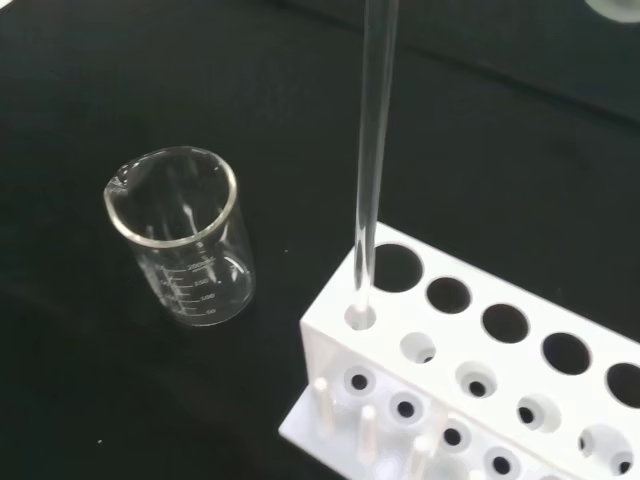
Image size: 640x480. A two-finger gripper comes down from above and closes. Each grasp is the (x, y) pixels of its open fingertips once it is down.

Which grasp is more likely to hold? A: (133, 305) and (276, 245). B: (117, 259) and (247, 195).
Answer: B

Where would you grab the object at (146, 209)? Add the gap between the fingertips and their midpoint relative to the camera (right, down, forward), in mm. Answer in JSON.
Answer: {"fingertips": [[106, 252], [258, 199]], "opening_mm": 90, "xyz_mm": [-80, -9, 352]}

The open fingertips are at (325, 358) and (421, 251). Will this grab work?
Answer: No

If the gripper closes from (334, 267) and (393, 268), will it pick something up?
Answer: Yes

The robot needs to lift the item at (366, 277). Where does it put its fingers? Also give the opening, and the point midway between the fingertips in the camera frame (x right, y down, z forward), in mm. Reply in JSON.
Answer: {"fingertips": [[331, 265], [396, 267]], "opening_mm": 32, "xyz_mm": [20, 12, 298]}

